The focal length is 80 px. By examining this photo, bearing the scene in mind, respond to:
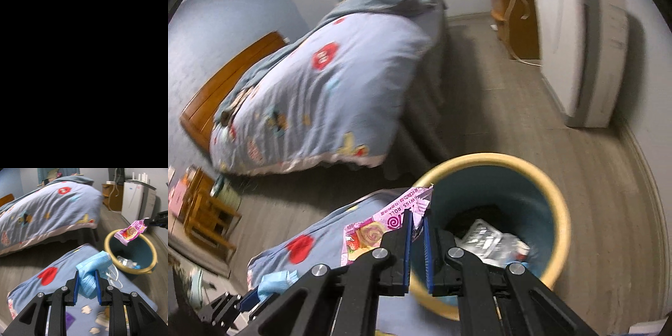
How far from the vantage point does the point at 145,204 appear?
530mm

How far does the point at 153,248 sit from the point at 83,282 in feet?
1.26

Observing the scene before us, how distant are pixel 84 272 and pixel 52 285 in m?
0.21

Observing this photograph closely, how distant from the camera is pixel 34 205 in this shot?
1.199ft

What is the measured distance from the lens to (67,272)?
29.4cm

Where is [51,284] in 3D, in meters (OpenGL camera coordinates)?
(-0.124, -0.119, -0.267)

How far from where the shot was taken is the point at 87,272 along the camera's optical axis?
0.12m

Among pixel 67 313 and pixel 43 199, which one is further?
pixel 43 199

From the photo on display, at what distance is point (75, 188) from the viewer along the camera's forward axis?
0.34 meters

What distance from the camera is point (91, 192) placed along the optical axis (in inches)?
12.35

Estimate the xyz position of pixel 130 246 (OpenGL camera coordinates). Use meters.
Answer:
(0.283, 0.038, -0.436)

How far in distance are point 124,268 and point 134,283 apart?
320 mm

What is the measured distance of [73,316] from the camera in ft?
0.62

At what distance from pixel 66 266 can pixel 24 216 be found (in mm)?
454

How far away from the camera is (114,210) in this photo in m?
1.22

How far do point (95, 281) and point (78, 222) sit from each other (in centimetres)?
27.1

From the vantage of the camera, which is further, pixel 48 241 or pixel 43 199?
pixel 48 241

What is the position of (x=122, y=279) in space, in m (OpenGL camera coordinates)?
(0.134, -0.097, -0.247)

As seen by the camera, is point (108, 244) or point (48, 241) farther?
point (48, 241)

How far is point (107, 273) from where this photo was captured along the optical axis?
13.9 cm

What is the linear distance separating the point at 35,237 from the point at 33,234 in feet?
0.11

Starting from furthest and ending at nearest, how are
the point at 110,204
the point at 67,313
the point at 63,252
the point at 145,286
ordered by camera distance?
the point at 110,204
the point at 63,252
the point at 145,286
the point at 67,313

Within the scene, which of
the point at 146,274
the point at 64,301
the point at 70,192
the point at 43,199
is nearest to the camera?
the point at 64,301
